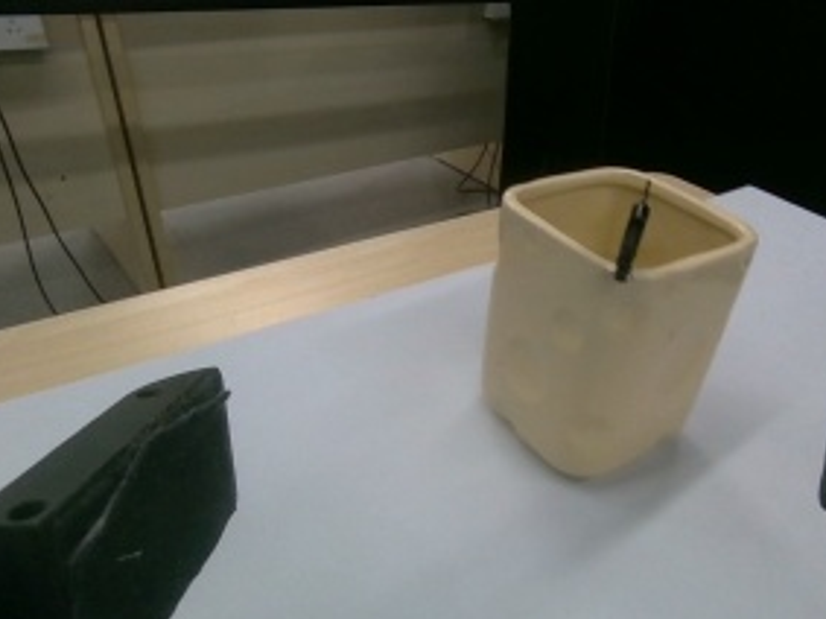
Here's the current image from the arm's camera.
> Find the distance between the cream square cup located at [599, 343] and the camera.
Roughly 22.9 cm.
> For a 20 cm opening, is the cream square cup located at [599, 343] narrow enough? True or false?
True.
